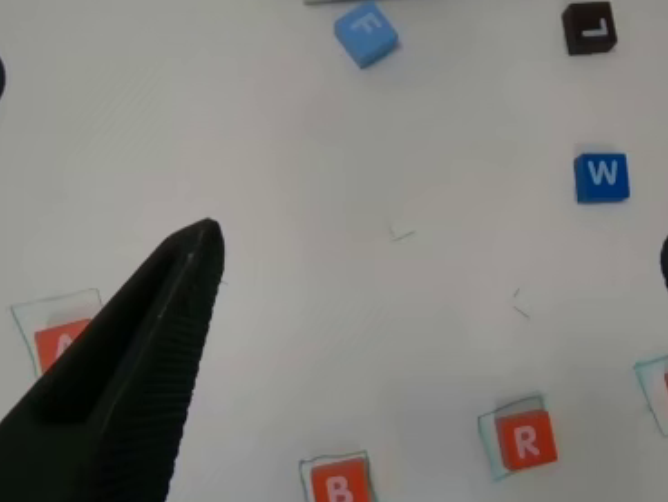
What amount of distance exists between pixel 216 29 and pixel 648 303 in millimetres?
329

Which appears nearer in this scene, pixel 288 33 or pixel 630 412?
pixel 630 412

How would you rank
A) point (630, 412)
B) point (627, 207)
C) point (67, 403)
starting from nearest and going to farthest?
point (67, 403), point (630, 412), point (627, 207)

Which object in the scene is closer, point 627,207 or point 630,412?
point 630,412

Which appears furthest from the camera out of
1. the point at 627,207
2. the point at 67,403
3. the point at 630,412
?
the point at 627,207

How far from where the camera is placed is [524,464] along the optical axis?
32.6 cm

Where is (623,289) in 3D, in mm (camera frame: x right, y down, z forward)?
(187, 24, 359)

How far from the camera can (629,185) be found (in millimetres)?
355

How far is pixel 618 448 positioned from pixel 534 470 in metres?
0.055

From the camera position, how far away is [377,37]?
370mm

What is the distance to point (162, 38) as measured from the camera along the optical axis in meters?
0.384

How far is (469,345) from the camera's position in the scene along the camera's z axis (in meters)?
0.352

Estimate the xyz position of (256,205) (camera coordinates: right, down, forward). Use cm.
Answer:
(-4.6, -2.7, 36.6)

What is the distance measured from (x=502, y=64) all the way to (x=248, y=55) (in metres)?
0.166

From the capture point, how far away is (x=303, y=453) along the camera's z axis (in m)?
0.340

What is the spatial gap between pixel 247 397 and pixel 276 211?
11.3 cm

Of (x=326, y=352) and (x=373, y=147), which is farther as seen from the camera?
(x=373, y=147)

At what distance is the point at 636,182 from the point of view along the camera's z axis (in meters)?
0.371

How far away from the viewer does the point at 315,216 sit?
36.5 cm

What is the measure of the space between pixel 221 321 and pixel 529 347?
188 mm

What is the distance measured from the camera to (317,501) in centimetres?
32.2

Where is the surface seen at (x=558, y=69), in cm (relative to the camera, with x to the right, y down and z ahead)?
(15.2, -12.3, 38.4)

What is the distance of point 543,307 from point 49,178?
31.1cm
